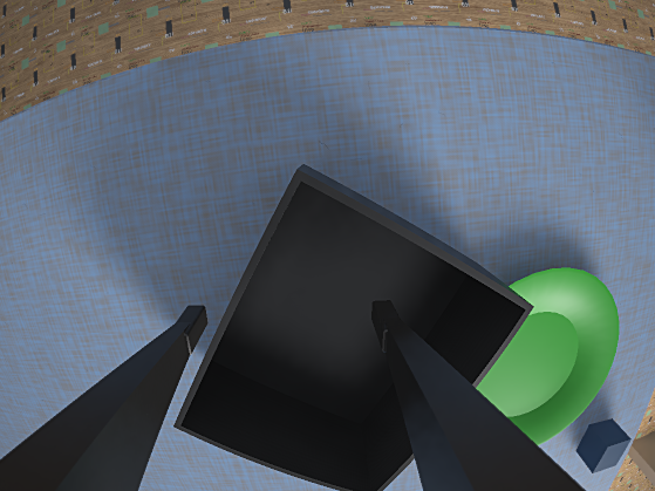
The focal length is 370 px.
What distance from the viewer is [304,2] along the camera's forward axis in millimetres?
932

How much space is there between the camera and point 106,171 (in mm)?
204

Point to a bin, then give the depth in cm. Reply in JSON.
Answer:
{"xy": [322, 345], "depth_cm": 23.4}

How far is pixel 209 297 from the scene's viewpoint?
8.94 inches

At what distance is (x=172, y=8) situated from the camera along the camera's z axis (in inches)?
35.99

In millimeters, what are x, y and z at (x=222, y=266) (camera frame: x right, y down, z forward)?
(-65, 13, 222)

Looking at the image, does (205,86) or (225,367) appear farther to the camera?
(225,367)

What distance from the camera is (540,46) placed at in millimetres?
192

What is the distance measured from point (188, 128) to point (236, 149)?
0.033 meters

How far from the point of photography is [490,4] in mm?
934

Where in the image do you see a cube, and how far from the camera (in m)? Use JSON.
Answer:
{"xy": [602, 445], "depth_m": 0.245}

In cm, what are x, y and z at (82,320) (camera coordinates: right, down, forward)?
(-18.3, 5.5, 23.0)

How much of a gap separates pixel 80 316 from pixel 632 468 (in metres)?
2.973

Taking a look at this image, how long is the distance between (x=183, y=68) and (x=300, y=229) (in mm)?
121

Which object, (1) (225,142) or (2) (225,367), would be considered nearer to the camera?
(1) (225,142)

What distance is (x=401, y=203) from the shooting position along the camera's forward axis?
0.216 meters

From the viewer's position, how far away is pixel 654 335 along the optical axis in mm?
252

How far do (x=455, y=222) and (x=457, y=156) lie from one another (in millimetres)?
40

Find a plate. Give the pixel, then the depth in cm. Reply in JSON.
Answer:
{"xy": [555, 353], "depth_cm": 24.3}
